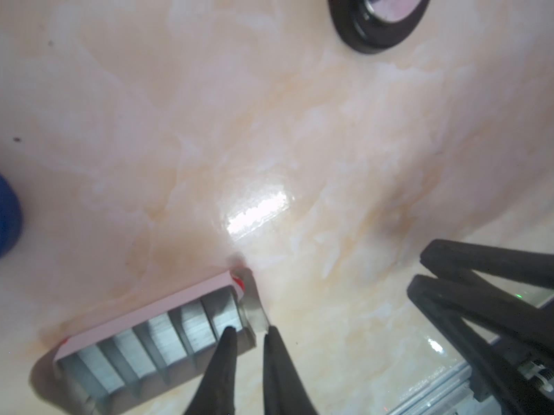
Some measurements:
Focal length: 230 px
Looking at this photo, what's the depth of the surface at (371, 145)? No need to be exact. 11 cm
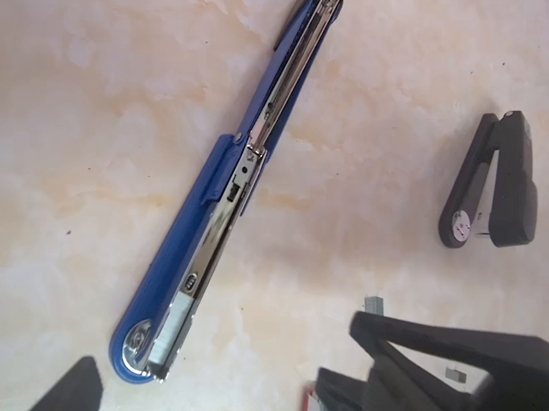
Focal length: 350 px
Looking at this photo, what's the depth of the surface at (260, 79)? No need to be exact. 25 cm
